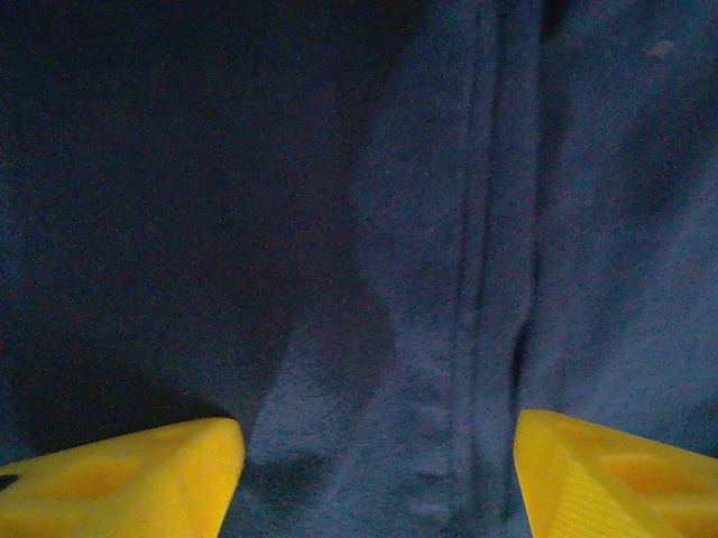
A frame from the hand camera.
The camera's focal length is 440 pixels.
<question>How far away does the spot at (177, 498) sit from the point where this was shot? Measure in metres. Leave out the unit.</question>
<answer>0.071</answer>
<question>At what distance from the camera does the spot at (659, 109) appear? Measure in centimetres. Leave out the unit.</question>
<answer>9.5</answer>
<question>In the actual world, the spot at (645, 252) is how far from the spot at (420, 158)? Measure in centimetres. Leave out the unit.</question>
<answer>6.0</answer>
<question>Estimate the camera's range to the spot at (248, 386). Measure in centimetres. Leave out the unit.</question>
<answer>8.8</answer>
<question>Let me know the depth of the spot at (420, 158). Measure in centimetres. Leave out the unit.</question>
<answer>8.5</answer>
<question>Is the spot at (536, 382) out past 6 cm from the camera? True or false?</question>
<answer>true</answer>
